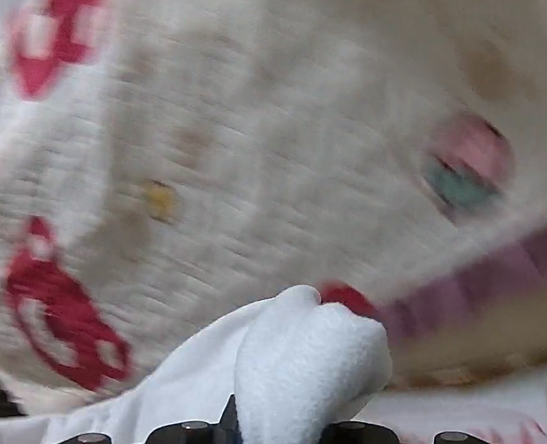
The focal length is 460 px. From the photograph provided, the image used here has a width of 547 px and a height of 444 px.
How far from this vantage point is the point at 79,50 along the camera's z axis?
1.463 ft

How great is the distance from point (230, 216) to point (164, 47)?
0.171 meters

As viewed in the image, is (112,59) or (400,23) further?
(112,59)

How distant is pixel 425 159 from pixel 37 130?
42.1 cm

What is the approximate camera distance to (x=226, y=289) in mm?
454

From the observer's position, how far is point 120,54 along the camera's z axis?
0.420 m

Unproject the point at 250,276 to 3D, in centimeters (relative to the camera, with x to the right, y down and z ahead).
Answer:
(-2.2, 5.2, 43.9)

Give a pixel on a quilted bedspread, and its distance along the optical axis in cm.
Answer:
[277,114], 38.0 cm

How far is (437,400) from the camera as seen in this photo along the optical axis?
15.06 inches

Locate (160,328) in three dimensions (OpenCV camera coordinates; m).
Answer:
(-0.127, 0.117, 0.503)

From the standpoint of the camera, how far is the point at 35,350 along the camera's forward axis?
0.615m

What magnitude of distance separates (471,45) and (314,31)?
12.1cm

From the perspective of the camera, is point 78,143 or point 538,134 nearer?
point 538,134

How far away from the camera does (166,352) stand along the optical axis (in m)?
0.511

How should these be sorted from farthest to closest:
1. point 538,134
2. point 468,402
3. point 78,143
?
point 78,143, point 468,402, point 538,134

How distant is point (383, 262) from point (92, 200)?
30.7 cm

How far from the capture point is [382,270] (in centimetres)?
38.7

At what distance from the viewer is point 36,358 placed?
62.2 cm

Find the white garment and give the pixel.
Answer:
(309, 359)
